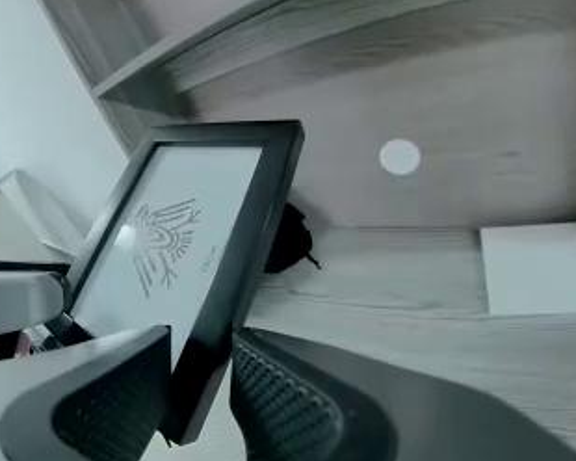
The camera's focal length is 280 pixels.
<question>How much further from the lens than the spot at [437, 250] is the spot at [320, 216] (cm)? Leave out the unit.</question>
<answer>9.3</answer>
<question>The spot at [437, 367] is how far from the camera (cm)? Leave out the unit.</question>
<answer>26.3</answer>
<question>Compare the depth of the spot at [238, 283] and the spot at [210, 41]. Which is farther?</question>
<answer>spot at [210, 41]</answer>
<question>Where along the depth axis is the spot at [80, 26], counting from the camera (cm)? Leave out the unit.</question>
<answer>23.8</answer>
<question>The spot at [374, 179] is less than 17 cm from camera, true?</question>
<answer>no</answer>
